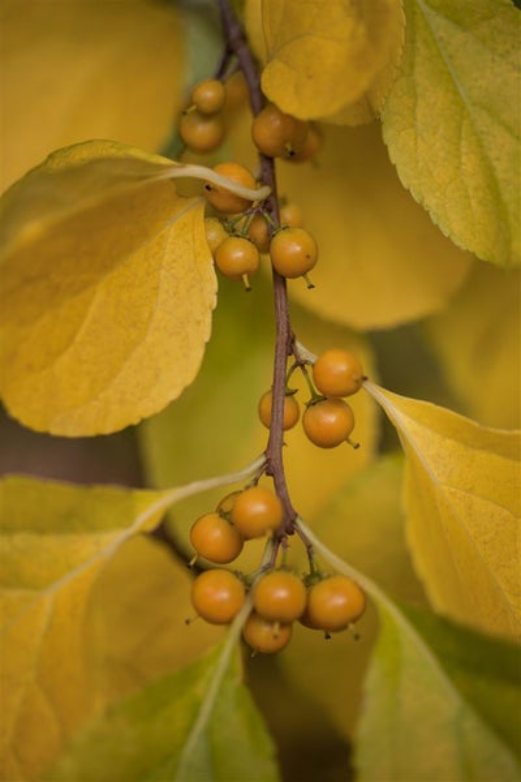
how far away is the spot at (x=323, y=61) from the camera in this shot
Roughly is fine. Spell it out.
seventeen centimetres
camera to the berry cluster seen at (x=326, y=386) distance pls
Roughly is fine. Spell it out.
eighteen centimetres
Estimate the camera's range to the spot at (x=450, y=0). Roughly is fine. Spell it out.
nineteen centimetres
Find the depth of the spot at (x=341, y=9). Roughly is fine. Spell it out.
seventeen centimetres
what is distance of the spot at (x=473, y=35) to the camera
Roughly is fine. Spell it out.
nineteen centimetres
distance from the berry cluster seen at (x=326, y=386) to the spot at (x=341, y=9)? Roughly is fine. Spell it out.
five centimetres
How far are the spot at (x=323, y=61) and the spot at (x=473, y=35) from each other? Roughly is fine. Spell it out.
three centimetres
